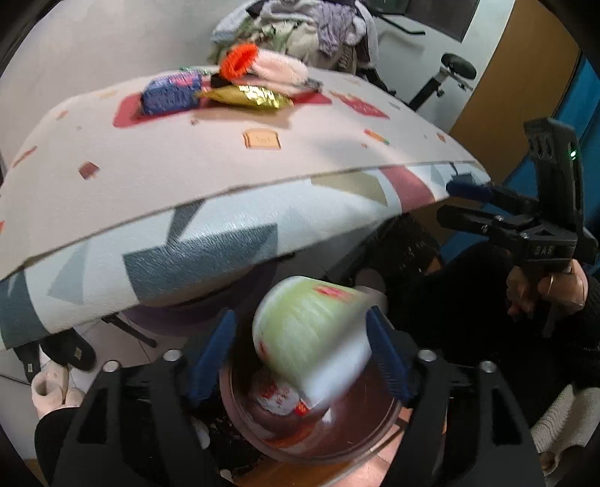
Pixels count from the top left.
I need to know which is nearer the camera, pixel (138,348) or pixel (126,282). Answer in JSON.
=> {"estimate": "pixel (126,282)"}
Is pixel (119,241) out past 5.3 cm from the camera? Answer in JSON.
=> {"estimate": true}
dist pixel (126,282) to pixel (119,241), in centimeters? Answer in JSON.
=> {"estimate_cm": 3.3}
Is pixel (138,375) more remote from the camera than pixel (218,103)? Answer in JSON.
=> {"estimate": false}
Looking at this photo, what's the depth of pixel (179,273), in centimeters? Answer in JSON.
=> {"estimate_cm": 14.1}
